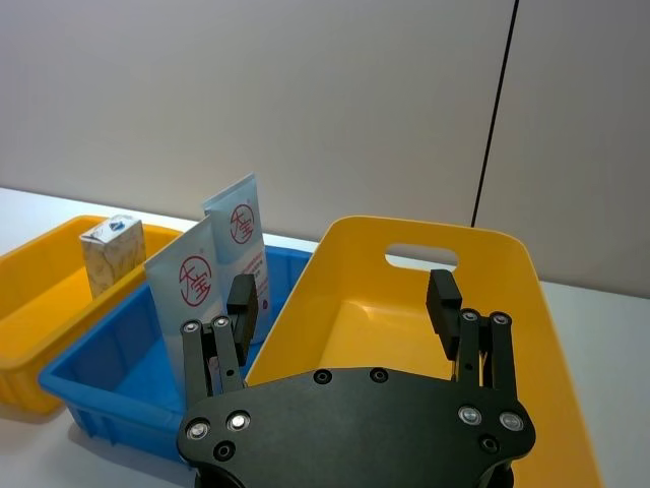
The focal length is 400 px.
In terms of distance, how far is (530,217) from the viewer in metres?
0.526

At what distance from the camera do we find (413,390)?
117 millimetres

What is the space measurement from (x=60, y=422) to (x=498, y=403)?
15.90 inches

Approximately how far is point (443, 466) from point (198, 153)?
62.6cm

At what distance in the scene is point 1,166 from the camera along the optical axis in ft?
2.657

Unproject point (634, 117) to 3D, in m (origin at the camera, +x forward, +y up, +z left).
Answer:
(0.435, 0.138, -0.338)

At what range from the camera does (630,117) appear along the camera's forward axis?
1.430 ft

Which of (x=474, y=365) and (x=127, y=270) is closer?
(x=474, y=365)

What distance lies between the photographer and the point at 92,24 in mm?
582

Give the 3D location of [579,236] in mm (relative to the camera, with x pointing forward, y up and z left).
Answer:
(518, 8, -330)

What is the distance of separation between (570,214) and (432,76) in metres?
0.248

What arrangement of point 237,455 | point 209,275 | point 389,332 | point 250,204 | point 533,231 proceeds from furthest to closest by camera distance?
point 533,231, point 389,332, point 250,204, point 209,275, point 237,455

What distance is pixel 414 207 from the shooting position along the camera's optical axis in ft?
1.879

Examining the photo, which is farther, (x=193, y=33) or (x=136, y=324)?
(x=193, y=33)

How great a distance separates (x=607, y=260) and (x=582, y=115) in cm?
20.2

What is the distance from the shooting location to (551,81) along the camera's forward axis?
44.3 cm

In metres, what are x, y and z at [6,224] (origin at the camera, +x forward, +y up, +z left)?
(0.699, 0.032, 0.567)

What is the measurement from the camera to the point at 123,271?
1.556 ft

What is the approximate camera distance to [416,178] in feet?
1.803

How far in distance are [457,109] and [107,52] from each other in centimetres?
52.0

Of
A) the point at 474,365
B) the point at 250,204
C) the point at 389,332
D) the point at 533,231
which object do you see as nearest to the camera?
the point at 474,365

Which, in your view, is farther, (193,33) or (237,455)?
(193,33)

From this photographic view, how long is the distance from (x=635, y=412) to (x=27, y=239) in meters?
0.862
